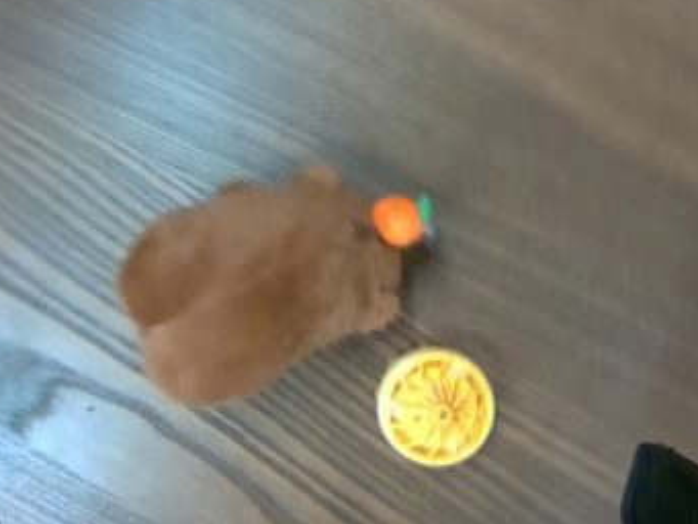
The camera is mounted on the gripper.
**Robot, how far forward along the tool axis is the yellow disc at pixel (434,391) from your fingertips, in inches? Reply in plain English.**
The approach depth from the fingertips to the yellow disc at pixel (434,391) is about 6.4 in.

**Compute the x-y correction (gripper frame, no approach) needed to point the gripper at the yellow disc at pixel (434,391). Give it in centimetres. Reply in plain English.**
In the gripper frame, pointing the fingers straight at the yellow disc at pixel (434,391) calls for a shift of 5.5 cm to the right and 11.6 cm down.

